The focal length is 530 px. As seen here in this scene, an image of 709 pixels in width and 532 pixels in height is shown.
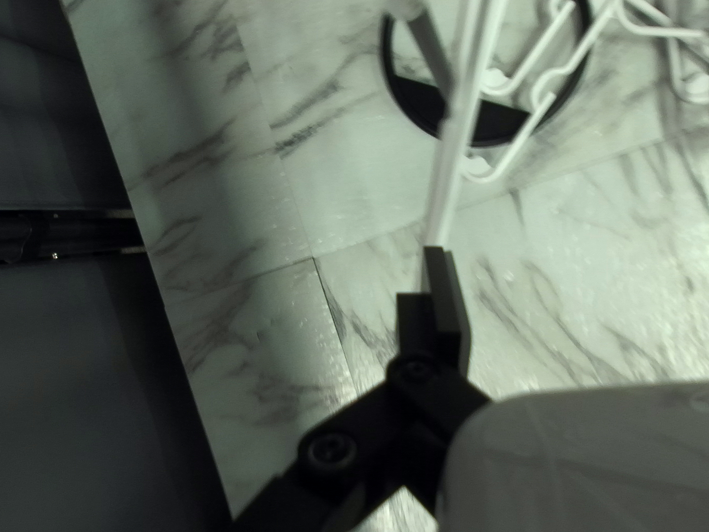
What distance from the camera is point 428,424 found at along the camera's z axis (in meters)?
0.099

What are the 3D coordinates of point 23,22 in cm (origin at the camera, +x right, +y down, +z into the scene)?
(-36.8, -27.1, 62.7)

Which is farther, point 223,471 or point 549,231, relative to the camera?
point 223,471

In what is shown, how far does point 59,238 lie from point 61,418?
0.602 feet

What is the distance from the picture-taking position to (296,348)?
1.584 ft

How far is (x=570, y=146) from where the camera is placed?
0.411m

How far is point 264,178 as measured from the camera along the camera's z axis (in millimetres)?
481

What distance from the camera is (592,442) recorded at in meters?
0.073

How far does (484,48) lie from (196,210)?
0.283 m

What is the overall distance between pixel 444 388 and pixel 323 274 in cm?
37.3

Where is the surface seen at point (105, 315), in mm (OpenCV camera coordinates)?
(-270, 55, 599)

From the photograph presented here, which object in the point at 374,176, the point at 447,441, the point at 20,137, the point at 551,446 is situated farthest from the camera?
the point at 20,137

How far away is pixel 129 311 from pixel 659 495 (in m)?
0.640

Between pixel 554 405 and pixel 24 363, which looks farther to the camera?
pixel 24 363

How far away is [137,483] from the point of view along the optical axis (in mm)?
552

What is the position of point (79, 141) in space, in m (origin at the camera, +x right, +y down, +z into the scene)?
(-0.314, -0.142, 0.637)

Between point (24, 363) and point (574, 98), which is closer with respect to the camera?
point (574, 98)

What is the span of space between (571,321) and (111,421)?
0.453 metres

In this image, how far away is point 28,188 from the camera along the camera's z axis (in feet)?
1.816

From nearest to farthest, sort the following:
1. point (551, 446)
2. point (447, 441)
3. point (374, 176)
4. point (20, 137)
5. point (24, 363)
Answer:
point (551, 446), point (447, 441), point (374, 176), point (24, 363), point (20, 137)

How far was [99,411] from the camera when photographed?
0.546 m

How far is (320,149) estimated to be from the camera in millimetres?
466

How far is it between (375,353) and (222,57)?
291 millimetres
